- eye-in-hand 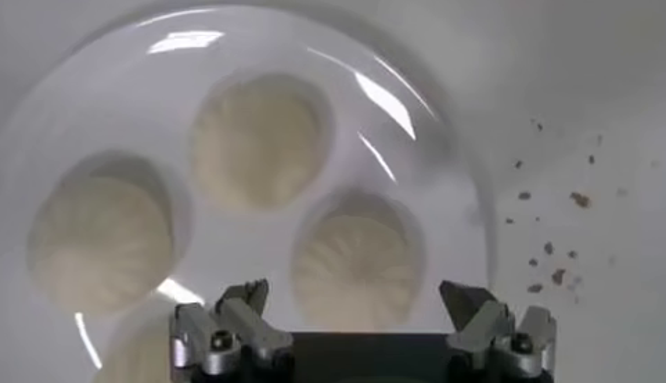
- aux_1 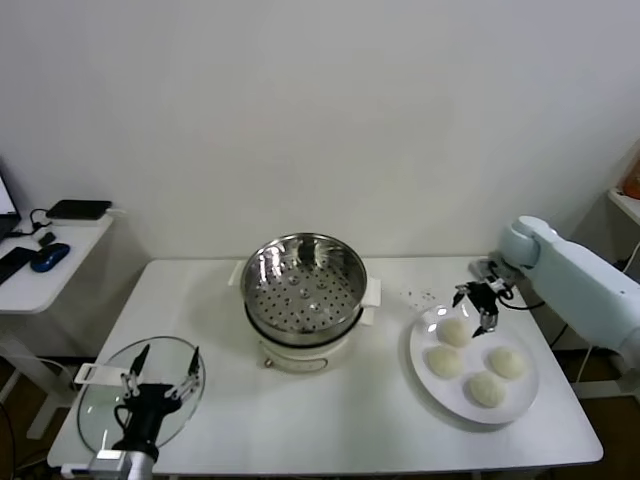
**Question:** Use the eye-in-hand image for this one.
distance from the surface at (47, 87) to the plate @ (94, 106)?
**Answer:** 1.1 inches

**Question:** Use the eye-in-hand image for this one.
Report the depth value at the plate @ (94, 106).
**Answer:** 11.1 inches

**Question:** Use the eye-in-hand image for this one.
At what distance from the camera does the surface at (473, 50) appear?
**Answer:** 12.5 inches

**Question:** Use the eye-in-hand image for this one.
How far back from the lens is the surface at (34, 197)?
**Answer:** 11.1 inches

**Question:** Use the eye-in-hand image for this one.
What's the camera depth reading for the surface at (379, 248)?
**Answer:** 11.8 inches

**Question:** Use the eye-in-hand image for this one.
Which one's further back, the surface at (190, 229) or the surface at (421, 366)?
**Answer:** the surface at (190, 229)

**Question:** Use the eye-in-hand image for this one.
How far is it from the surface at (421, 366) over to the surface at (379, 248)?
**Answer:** 6.0 inches

